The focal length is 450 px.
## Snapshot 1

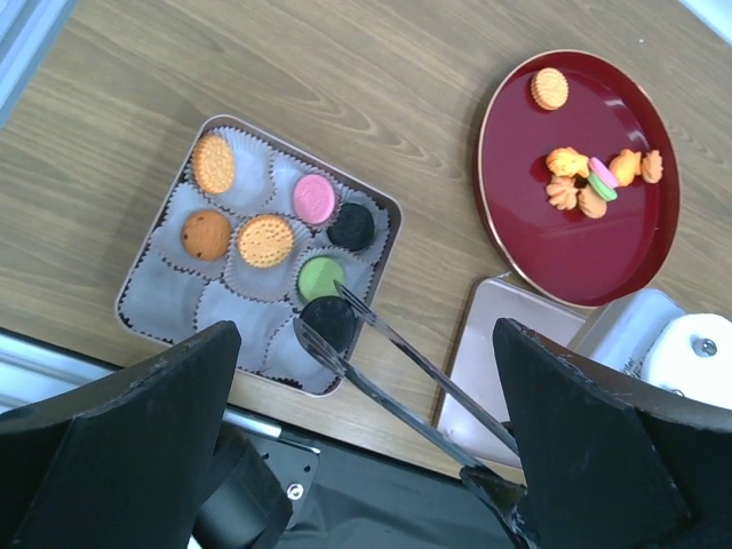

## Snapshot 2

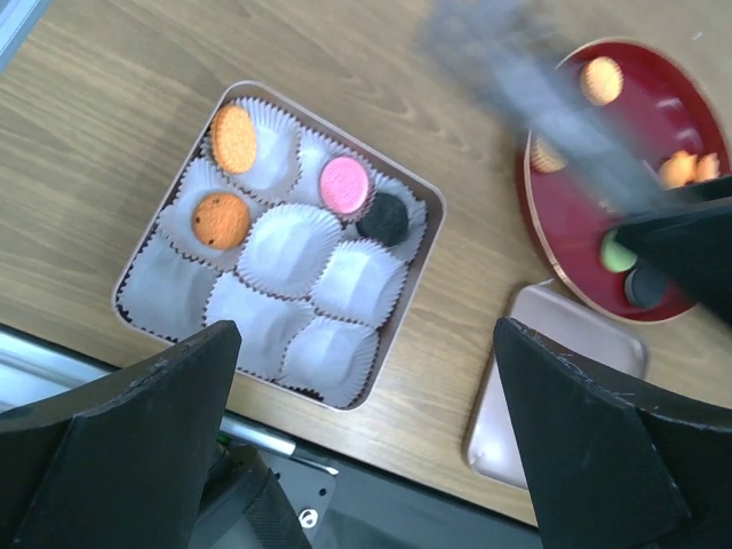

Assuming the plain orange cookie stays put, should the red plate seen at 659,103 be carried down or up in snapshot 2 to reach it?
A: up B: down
B

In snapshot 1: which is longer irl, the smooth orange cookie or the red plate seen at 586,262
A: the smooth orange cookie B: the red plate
B

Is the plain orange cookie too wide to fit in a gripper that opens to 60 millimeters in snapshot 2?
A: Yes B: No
B

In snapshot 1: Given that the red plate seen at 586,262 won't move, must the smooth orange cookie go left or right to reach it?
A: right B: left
A

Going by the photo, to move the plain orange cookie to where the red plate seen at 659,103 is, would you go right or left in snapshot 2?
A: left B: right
B

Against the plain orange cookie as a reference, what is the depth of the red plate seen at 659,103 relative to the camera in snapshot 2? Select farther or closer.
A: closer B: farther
B

